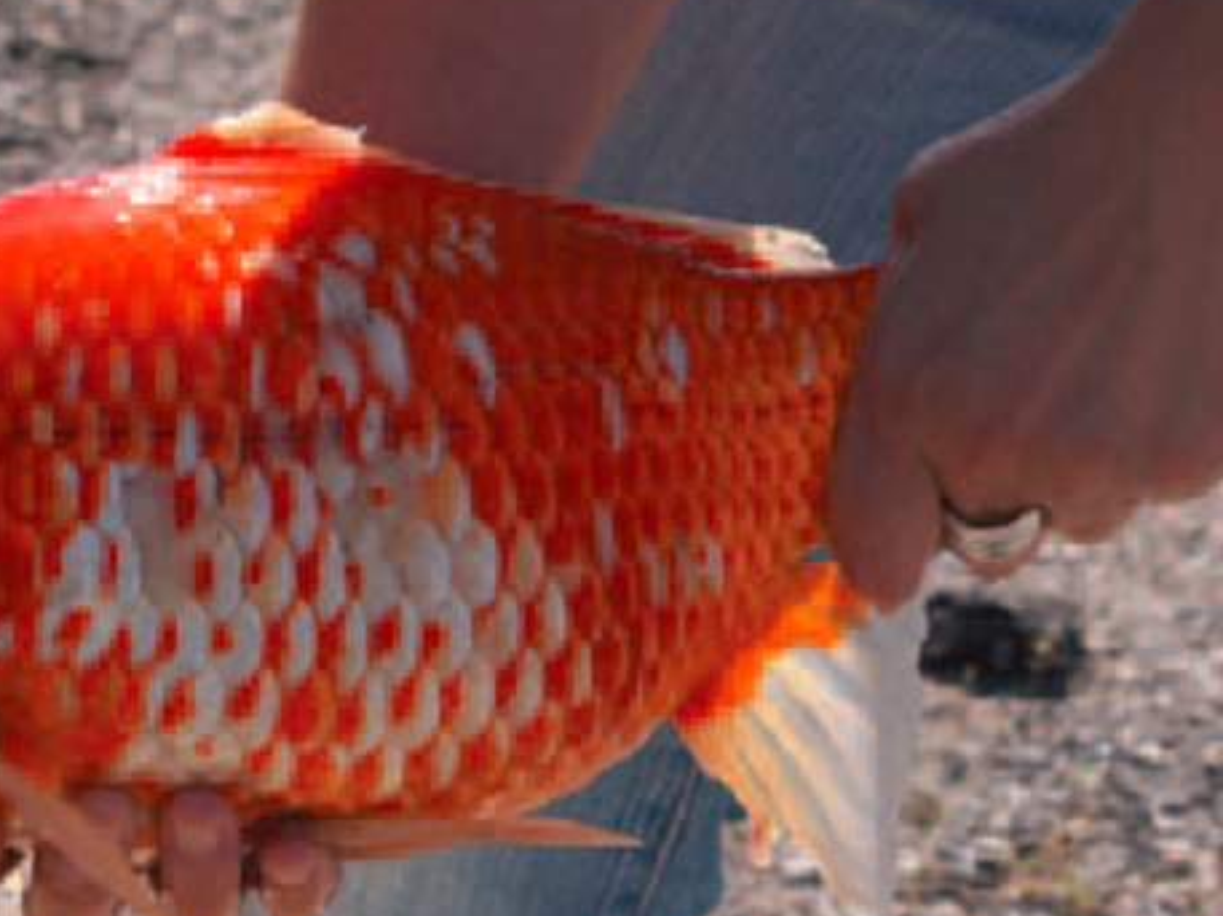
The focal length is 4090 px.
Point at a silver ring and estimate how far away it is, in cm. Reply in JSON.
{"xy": [991, 537], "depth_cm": 76.3}
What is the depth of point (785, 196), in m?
0.891
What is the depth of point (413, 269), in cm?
69.4
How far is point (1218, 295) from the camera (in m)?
0.728
